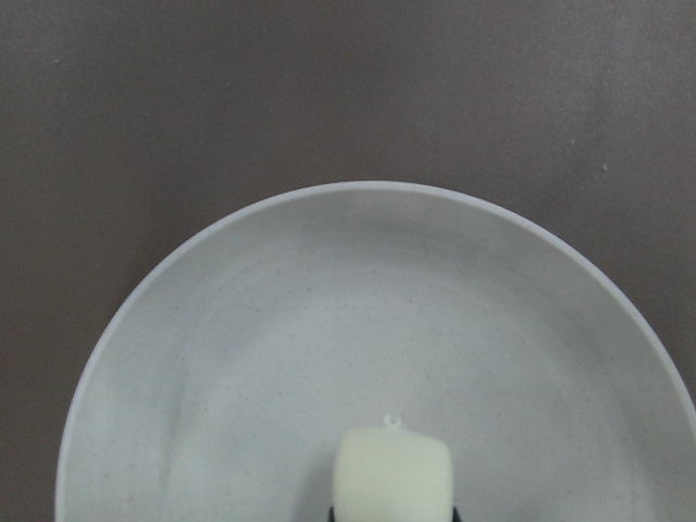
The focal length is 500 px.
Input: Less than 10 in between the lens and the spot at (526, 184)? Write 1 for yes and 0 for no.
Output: 1
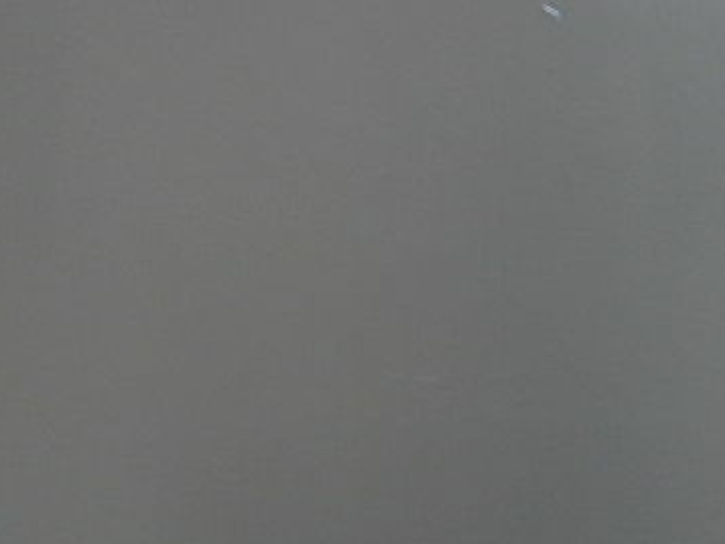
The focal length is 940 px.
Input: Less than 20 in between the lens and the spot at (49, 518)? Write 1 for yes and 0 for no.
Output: 1
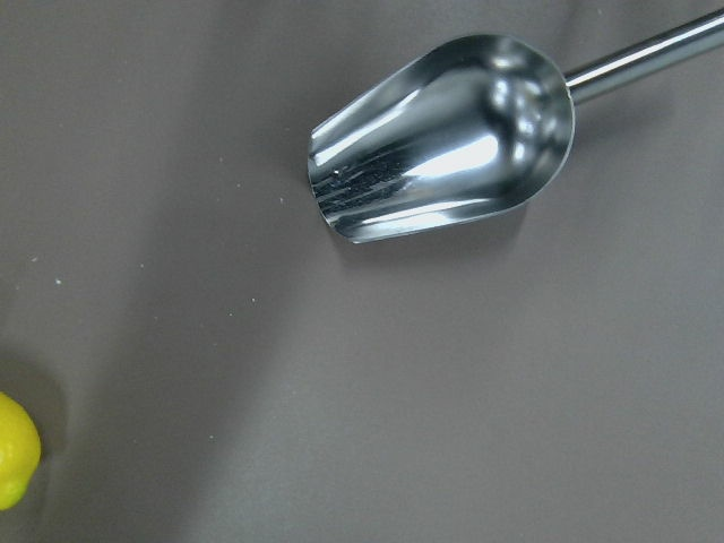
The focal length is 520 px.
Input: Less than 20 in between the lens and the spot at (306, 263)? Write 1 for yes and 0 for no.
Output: 1
